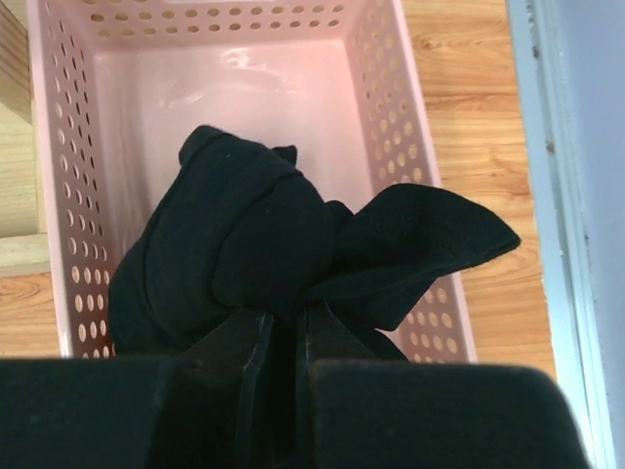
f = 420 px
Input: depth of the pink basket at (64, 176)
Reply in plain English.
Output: The depth is 8.6 in.
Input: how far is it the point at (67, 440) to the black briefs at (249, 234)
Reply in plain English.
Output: They're about 3.7 in apart.
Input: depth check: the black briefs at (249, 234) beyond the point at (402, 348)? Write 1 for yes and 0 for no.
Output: 0
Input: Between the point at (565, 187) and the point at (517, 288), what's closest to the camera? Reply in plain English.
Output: Closer: the point at (517, 288)
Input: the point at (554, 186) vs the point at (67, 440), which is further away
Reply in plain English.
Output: I'd go with the point at (554, 186).
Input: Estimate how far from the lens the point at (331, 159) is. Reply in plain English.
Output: It's 12.6 in away.
